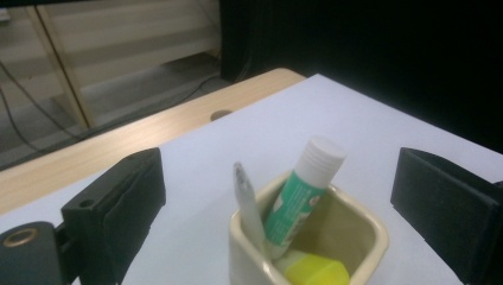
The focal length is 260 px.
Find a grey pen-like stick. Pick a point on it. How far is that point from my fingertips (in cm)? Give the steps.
Where the fingertips would meet: at (273, 159), depth ≈ 11.4 cm
Grey pen-like stick: at (249, 206), depth ≈ 15.4 cm
Forward = object depth − fingertip depth = 15.4 − 11.4 = 4.0 cm
Right of the fingertips ≈ -1.1 cm
Down from the fingertips ≈ 3.0 cm
Total distance = √(forward² + right² + down²) = √(4.0² + (-1.1)² + 3.0²) = 5.1 cm
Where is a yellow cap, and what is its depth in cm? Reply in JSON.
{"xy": [317, 268], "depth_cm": 13.6}
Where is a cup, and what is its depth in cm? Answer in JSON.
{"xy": [361, 229], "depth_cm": 17.3}
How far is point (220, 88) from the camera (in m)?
1.804
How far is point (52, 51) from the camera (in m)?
1.102
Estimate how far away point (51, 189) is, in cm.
31.9
